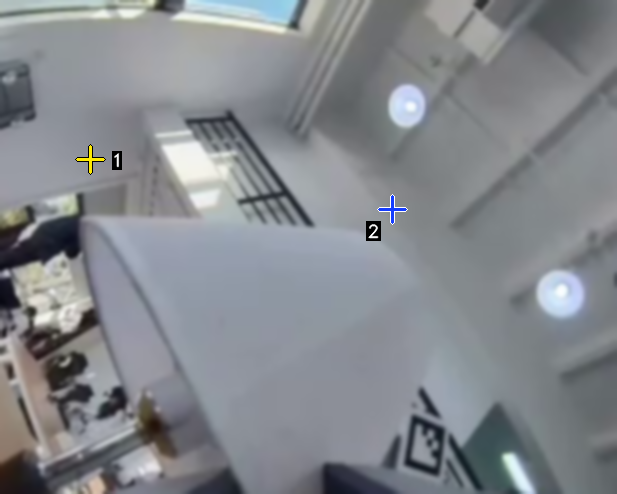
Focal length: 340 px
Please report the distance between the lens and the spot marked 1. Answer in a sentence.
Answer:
Along the camera's viewing axis, the spot marked 1 is 3.57 metres out.
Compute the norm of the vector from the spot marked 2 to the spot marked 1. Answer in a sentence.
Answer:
The direct distance between the spot marked 2 and the spot marked 1 works out to 3.85 metres.
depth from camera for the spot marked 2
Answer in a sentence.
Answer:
The distance from the camera to the spot marked 2 is 4.52 metres.
